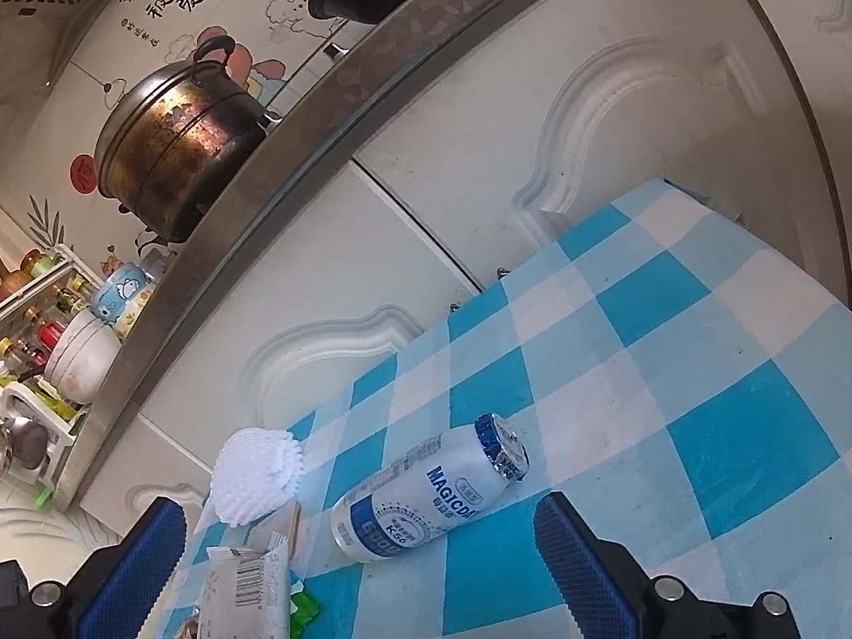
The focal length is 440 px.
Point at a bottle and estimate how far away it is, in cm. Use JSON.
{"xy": [425, 497], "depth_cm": 17.9}
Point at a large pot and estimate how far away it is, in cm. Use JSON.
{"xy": [179, 146], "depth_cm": 46.3}
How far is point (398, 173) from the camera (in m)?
0.313
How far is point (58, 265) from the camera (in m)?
0.776
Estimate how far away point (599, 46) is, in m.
0.221
